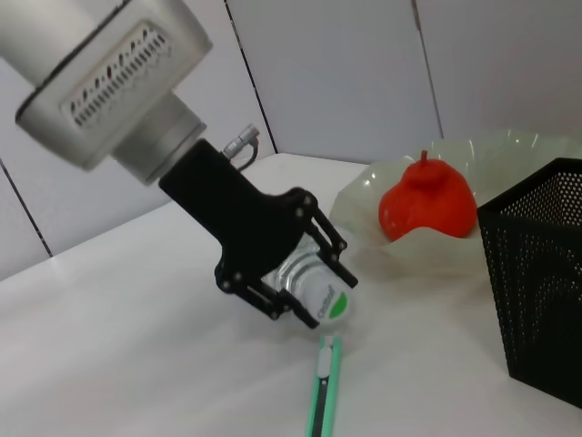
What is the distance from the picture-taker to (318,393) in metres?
0.361

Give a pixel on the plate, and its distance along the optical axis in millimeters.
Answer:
(510, 150), 534 millimeters

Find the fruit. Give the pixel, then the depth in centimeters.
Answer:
(427, 202), 47.5 centimeters

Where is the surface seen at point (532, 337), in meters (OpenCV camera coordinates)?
(0.126, 0.063, 0.297)

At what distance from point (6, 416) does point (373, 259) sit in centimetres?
33.8

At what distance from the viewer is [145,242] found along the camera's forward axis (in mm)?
753

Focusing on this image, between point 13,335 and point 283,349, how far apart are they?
347 mm

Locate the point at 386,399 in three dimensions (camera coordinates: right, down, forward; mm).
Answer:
(55, 111, 343)

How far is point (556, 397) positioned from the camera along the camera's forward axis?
0.303 meters

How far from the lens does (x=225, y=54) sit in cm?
90.1

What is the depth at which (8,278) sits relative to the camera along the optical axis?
2.582 ft

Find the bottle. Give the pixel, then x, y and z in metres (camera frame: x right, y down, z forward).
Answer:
[315, 289], at (0.013, 0.050, 0.389)

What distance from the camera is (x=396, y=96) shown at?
2.175 ft

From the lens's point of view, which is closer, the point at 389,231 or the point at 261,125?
the point at 389,231

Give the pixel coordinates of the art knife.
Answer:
(322, 388)

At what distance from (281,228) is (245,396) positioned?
0.400 ft

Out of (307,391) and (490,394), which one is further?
(307,391)

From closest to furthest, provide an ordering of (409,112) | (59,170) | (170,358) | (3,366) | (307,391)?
1. (307,391)
2. (170,358)
3. (3,366)
4. (409,112)
5. (59,170)

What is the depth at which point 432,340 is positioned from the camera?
0.380 m

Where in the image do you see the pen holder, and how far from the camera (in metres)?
(536, 273), 0.275 metres

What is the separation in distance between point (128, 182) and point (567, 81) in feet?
2.090

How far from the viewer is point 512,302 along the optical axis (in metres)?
0.297
